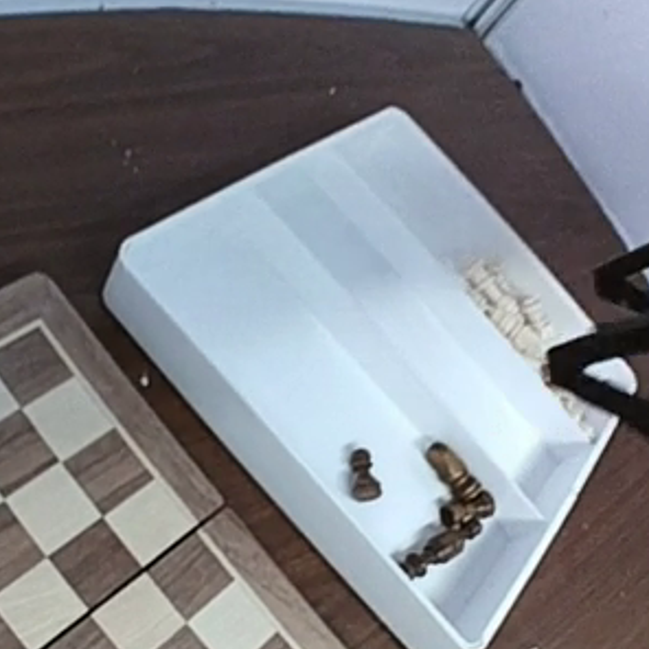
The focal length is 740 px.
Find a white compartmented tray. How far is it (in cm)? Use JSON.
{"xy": [297, 301], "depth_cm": 43.6}
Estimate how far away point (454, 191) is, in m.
0.512
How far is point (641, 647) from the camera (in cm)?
44.4
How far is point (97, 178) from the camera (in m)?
0.417
